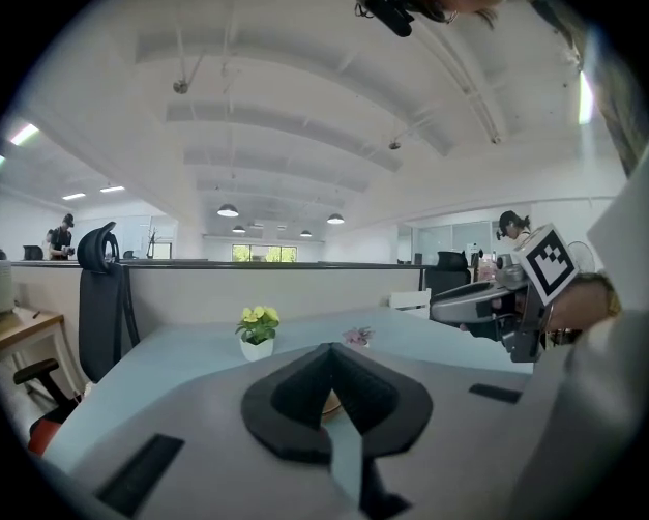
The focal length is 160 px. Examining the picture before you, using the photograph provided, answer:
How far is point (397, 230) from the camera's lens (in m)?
4.48

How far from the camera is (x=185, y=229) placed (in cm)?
388.1

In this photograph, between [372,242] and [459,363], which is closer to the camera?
[459,363]

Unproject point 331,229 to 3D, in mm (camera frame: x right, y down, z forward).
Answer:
(269, -1148, 5778)

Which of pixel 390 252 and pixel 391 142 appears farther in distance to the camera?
pixel 390 252

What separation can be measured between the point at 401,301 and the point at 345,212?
5256 millimetres

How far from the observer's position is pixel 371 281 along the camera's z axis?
36.26 inches

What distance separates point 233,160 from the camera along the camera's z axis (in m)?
3.27

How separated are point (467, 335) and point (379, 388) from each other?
73.1 cm

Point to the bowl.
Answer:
(330, 406)

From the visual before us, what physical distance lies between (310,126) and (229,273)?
349.8 cm

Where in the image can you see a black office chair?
(99, 295)

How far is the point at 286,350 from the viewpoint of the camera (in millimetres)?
430

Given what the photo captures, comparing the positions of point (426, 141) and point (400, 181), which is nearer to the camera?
point (426, 141)

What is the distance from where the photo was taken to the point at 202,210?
4.44 metres

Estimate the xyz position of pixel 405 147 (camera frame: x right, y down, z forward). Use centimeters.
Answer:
(185.2, -262.9, 293.0)

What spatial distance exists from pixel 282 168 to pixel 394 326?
4504 millimetres

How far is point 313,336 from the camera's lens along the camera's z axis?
53.7 centimetres

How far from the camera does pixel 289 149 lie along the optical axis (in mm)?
3289
